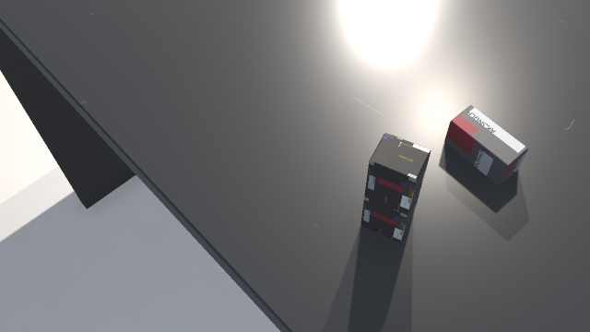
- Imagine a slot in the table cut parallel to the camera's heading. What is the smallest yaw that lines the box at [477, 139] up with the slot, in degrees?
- 39 degrees
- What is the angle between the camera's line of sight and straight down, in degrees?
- 33 degrees
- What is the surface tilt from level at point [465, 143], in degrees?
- 90 degrees
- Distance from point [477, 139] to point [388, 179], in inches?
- 5 inches
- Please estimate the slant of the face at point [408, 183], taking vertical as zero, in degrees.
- 1 degree
